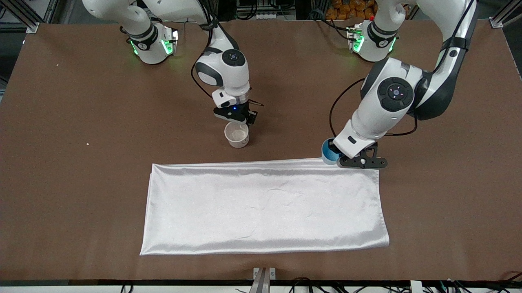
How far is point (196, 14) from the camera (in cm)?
78.9
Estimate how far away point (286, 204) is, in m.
1.032
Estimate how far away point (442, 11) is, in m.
0.558
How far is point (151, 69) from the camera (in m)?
1.271
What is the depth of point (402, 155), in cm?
110.0
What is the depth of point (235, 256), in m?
0.975
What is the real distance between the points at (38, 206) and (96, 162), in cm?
26.6
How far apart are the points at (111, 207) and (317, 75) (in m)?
1.034
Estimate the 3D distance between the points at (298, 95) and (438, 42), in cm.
74.1
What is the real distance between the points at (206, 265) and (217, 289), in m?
0.093
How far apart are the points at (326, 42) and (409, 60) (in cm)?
39.1
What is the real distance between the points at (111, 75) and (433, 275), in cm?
155.8
